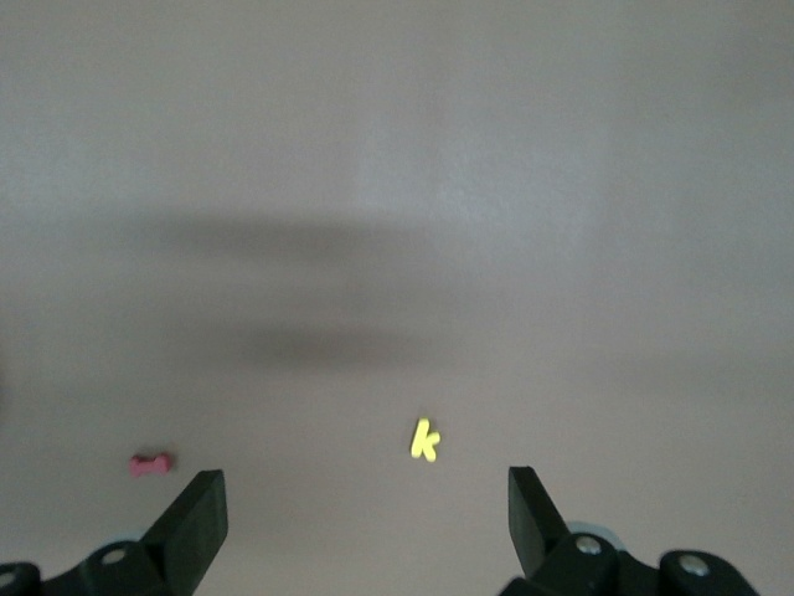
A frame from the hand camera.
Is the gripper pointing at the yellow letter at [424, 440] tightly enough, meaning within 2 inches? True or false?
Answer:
false
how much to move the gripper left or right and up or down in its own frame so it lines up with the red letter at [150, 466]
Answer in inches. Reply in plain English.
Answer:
In the end effector's frame, pointing the fingers straight at the red letter at [150, 466] calls for a shift of 7.8 inches to the left and 4.2 inches down.
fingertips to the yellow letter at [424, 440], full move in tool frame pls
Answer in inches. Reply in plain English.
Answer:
In the end effector's own frame, reaching the yellow letter at [424, 440] takes a move of 1.4 inches to the right, 3.4 inches down and 9.2 inches forward.
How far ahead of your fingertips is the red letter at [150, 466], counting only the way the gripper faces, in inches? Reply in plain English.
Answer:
To be level with the red letter at [150, 466], the gripper must still advance 9.0 inches.
